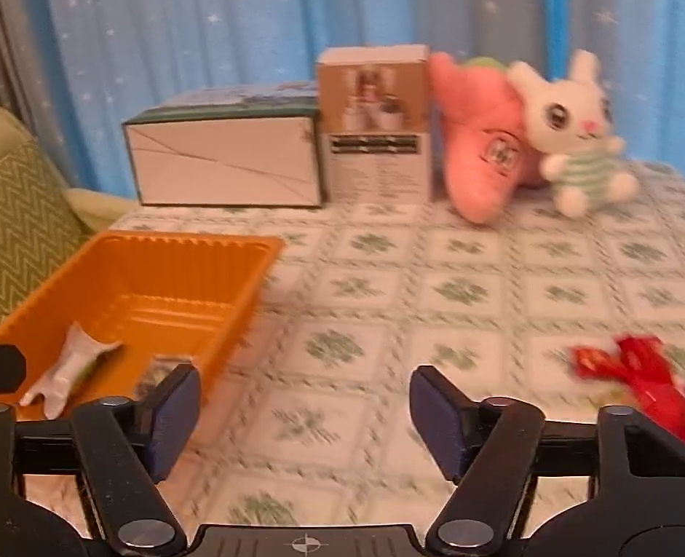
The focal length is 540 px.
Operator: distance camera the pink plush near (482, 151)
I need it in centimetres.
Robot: approximately 62.1 cm
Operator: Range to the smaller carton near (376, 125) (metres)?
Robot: approximately 0.638 m
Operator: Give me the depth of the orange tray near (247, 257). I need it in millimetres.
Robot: approximately 503 mm
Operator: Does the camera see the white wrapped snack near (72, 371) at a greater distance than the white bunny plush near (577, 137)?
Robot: no
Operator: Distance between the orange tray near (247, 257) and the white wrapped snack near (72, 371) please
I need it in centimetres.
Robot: approximately 19.2 cm
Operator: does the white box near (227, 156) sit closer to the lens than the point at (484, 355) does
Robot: no
